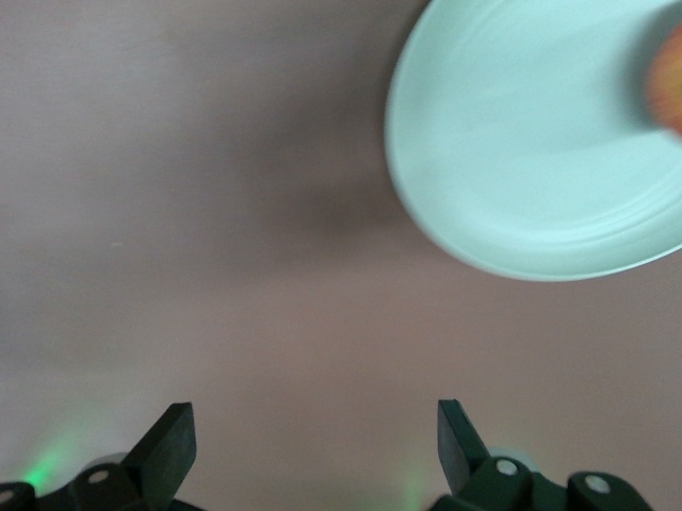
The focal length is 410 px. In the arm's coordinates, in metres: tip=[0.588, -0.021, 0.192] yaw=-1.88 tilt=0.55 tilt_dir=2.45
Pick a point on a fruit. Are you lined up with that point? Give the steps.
Fruit: at (665, 91)
Going straight down, the gripper lands at: (381, 194)
Error right in the picture ≈ 0.143 m
Error up in the picture ≈ 0.093 m
Picture right, in the arm's axes = (cos(yaw), sin(yaw)) = (cos(-1.88), sin(-1.88)) = (-0.304, -0.953)
Picture up, in the arm's axes = (-sin(yaw), cos(yaw)) = (0.953, -0.304)
Move = error right × picture right + error up × picture up = 0.143 × (-0.304, -0.953) + 0.093 × (0.953, -0.304) = (0.045, -0.165) m
Goal = tip + move = (0.588, -0.021) + (0.045, -0.165) = (0.633, -0.186) m
Length of the move = √(0.045² + (-0.165)²) = 0.171 m
Lined up (within 0.02 m)? 0.171 ≥ 0.02, so no
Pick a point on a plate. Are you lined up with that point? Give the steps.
Plate: at (522, 161)
Going straight down, the gripper lands at: (381, 194)
Error right in the picture ≈ 0.095 m
Error up in the picture ≈ 0.035 m
Picture right, in the arm's axes = (cos(yaw), sin(yaw)) = (cos(-1.88), sin(-1.88)) = (-0.304, -0.953)
Picture up, in the arm's axes = (-sin(yaw), cos(yaw)) = (0.953, -0.304)
Move = error right × picture right + error up × picture up = 0.095 × (-0.304, -0.953) + 0.035 × (0.953, -0.304) = (0.004, -0.101) m
Goal = tip + move = (0.588, -0.021) + (0.004, -0.101) = (0.592, -0.122) m
Length of the move = √(0.004² + (-0.101)²) = 0.101 m
Lined up (within 0.02 m)? 0.101 ≥ 0.02, so no
